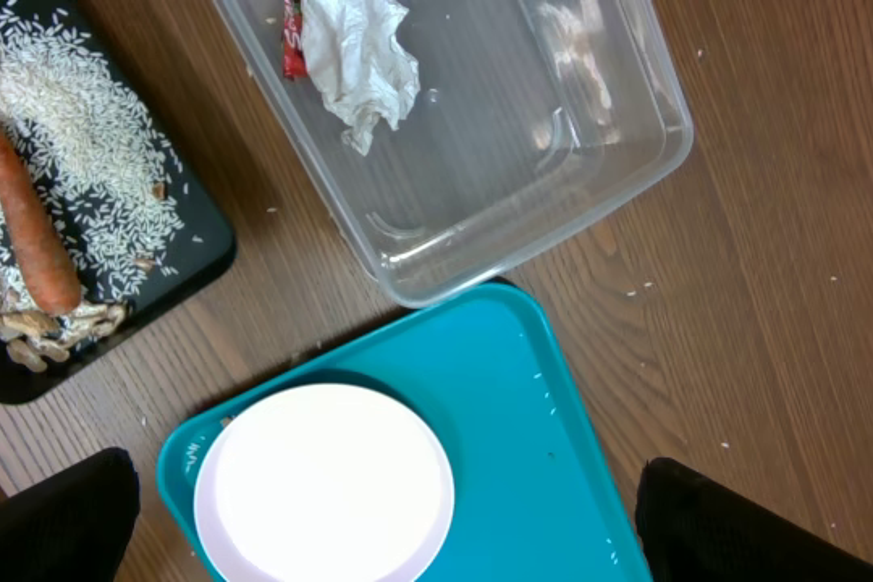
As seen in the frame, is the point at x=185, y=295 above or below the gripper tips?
Above
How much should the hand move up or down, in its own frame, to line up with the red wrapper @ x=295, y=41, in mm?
Up 70 millimetres
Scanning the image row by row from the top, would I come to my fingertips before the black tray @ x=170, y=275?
No
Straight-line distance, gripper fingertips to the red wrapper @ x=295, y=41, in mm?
286 millimetres
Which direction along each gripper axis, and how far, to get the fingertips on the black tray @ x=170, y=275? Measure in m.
Left 0.15 metres; down 0.07 metres; forward 0.24 metres
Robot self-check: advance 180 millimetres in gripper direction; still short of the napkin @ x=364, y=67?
Yes
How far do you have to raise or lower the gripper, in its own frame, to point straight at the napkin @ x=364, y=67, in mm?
Up 56 millimetres
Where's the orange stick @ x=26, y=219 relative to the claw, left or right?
Left
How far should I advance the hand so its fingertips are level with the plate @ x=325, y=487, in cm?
21 centimetres
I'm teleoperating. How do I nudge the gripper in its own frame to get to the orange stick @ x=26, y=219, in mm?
Left 216 millimetres; down 24 millimetres; forward 225 millimetres
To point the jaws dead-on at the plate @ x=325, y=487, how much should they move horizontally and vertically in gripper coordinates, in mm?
Left 47 millimetres; down 224 millimetres
